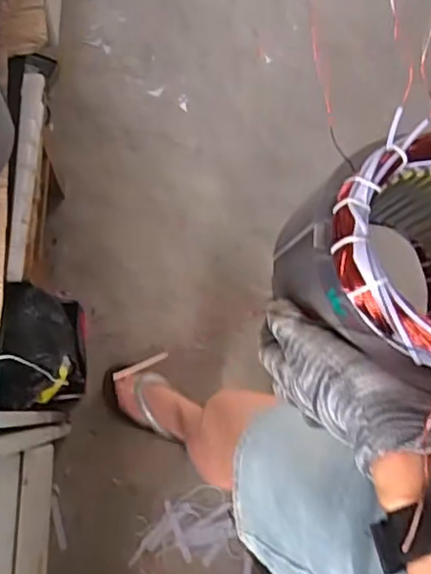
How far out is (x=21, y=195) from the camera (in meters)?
0.845

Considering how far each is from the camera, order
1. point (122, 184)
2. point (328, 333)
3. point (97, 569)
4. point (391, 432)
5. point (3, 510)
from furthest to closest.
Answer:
point (122, 184)
point (97, 569)
point (3, 510)
point (328, 333)
point (391, 432)

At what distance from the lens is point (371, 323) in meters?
0.358

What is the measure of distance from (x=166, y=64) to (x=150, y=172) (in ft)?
0.984

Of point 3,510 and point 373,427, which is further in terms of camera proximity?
point 3,510

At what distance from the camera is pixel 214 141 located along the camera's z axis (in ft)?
4.598

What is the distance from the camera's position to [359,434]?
341 mm

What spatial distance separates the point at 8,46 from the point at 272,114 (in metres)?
0.919

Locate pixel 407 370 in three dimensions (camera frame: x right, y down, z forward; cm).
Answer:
(10.5, 4.2, 36.6)

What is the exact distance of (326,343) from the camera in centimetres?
36.3

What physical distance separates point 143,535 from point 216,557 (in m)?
0.140

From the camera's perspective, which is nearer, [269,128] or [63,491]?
[63,491]

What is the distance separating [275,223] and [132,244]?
0.340 m

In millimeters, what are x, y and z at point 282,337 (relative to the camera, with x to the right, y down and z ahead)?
(39, 27, 381)

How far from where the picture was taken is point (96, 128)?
1.347m

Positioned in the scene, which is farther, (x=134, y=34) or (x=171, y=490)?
(x=134, y=34)

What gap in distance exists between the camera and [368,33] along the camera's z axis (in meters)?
1.534

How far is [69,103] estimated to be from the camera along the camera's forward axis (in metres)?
1.351

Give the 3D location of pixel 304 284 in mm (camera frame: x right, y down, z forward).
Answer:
(54, -5, 389)

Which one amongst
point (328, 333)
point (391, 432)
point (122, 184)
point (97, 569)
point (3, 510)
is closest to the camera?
point (391, 432)

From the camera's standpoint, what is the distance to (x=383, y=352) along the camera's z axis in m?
0.366

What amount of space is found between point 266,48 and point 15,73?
1005mm

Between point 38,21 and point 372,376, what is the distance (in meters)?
0.535
